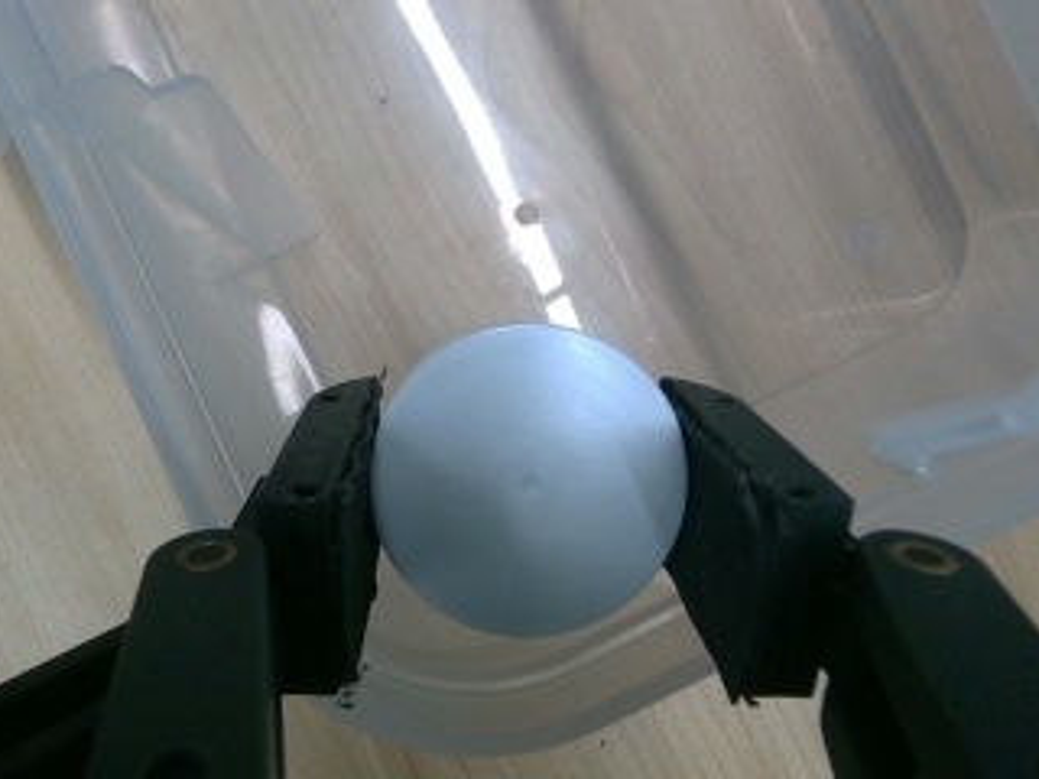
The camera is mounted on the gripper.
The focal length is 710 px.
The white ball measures 4 cm across.
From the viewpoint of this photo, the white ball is 8 cm away.
